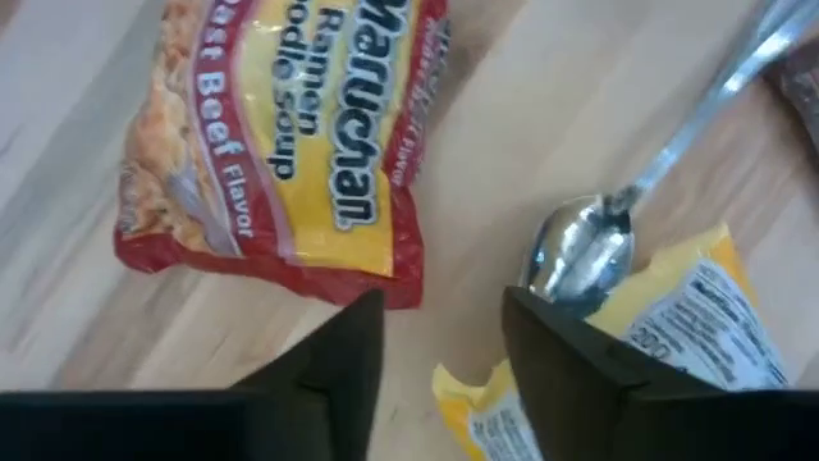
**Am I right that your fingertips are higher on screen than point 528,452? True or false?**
true

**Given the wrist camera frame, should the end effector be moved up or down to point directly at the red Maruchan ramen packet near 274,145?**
up

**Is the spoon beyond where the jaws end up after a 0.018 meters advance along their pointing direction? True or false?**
true

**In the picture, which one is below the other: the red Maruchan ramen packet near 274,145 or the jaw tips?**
the jaw tips

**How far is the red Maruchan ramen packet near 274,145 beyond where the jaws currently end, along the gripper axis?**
around 0.029 meters

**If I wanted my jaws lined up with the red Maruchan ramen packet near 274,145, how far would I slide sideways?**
left 0.052 meters

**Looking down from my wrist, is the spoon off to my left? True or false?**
false

